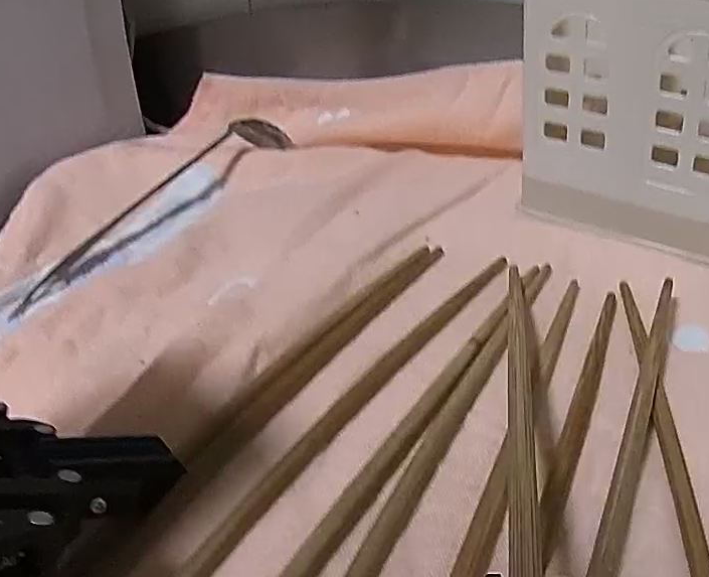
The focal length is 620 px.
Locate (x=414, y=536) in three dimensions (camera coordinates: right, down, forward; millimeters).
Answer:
(16, 73, 172)

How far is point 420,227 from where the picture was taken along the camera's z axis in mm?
344

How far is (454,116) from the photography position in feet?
1.39

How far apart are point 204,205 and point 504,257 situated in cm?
22.7

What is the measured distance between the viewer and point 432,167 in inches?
16.48

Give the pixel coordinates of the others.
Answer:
(346, 515)

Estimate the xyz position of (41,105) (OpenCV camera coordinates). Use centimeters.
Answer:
(-29.2, -18.0, 50.2)

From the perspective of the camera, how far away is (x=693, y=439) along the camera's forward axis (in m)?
0.18

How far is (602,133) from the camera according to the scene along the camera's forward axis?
11.61 inches

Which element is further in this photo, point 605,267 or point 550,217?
point 550,217

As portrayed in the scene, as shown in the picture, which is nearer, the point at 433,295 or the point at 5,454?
the point at 5,454

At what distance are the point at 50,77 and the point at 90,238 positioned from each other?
0.22 m

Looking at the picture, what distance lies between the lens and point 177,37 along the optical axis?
599mm

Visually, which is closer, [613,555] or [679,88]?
[613,555]

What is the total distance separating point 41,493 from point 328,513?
0.09 meters

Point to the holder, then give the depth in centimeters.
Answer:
(702, 139), 26.0 centimeters

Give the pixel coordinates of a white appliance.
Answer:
[8, 79]

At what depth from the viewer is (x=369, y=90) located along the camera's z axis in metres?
0.49

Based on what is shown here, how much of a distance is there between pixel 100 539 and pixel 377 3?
0.42 meters

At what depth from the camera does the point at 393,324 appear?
10.55 inches
